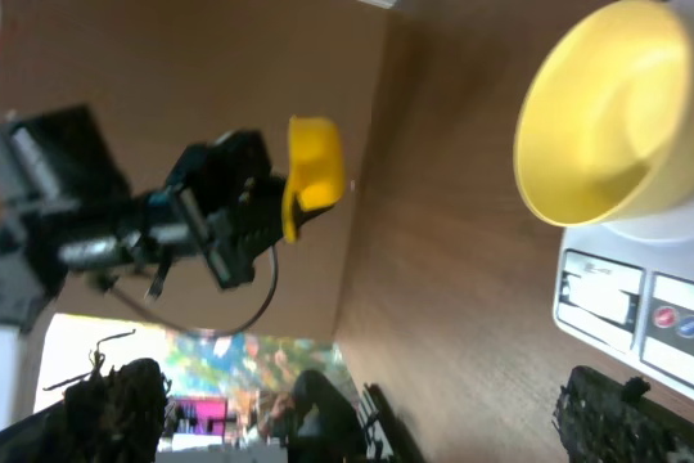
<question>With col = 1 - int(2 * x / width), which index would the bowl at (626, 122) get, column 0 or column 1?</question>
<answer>column 0</answer>
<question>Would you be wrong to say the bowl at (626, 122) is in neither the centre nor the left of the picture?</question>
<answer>no</answer>
